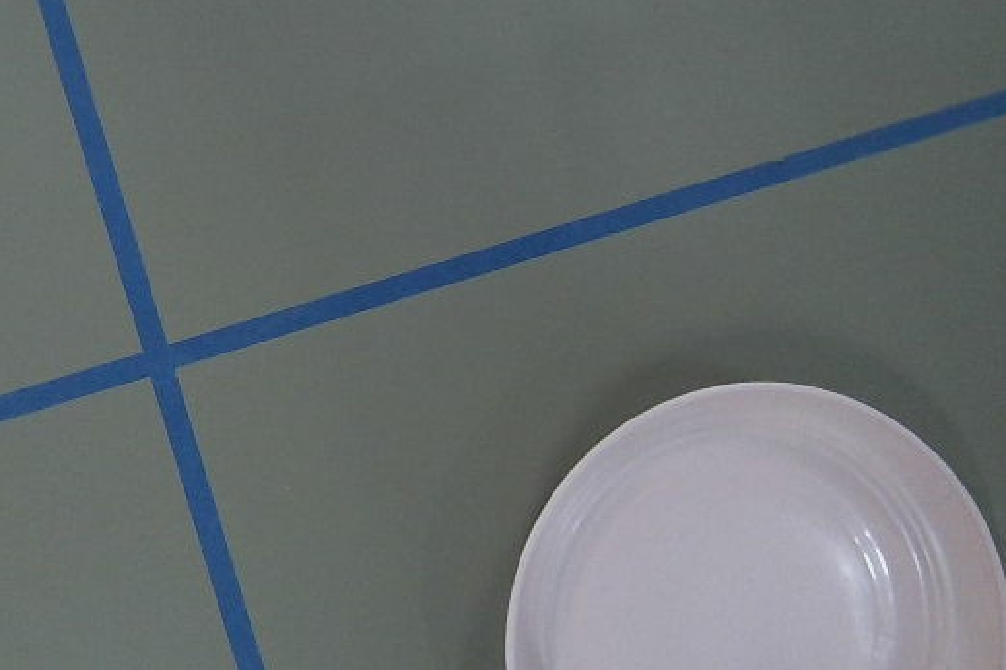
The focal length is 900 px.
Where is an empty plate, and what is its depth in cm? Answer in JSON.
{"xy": [762, 601], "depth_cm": 36.7}
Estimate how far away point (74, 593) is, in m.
0.356
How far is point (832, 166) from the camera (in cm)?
38.1
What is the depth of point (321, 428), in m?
0.365
